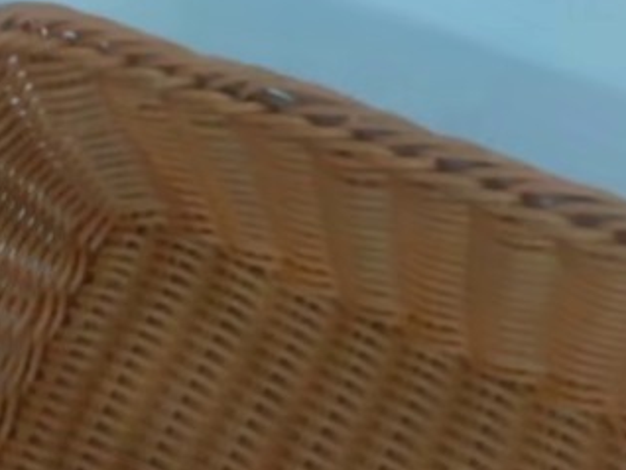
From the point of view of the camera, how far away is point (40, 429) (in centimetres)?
39.2

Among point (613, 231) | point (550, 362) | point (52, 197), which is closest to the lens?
point (613, 231)

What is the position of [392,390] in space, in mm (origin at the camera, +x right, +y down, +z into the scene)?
(25, 48, 367)

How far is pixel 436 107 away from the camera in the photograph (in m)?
0.405

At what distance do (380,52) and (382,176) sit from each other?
112 mm

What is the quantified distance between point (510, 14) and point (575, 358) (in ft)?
0.428

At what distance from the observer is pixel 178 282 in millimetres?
396

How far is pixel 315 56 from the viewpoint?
42.3cm

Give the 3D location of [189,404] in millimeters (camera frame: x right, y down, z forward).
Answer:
(-39, 54, 380)

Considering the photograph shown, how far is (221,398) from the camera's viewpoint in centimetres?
37.7

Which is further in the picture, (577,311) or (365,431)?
(365,431)

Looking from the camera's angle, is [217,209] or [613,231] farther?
[217,209]

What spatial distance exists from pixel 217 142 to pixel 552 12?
130mm

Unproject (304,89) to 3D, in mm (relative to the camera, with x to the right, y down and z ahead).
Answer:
(-2, -39, 322)

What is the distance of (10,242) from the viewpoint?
0.384 metres

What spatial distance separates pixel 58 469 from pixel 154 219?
0.290 feet

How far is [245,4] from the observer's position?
43.7 centimetres

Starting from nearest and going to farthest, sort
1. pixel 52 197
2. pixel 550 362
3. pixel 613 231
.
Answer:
pixel 613 231, pixel 550 362, pixel 52 197

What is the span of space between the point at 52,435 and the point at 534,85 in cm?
19.6

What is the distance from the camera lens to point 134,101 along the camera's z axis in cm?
35.1

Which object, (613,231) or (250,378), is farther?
(250,378)

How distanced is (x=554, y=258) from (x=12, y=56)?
0.164 m

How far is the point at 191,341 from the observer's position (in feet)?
1.267
